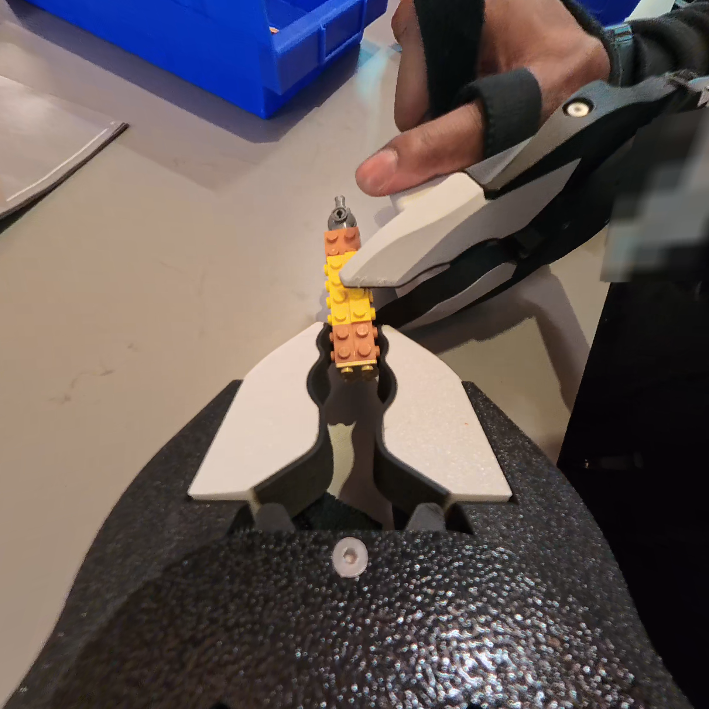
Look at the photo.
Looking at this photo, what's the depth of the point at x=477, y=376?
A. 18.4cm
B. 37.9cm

A

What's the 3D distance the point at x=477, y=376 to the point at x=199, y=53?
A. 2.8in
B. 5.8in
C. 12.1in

C

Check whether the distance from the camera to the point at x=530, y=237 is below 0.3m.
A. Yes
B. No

A

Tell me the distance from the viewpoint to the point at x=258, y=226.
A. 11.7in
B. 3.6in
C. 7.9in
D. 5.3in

C

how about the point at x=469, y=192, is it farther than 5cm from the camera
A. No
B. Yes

B

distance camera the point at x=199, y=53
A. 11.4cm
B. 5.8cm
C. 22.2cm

C

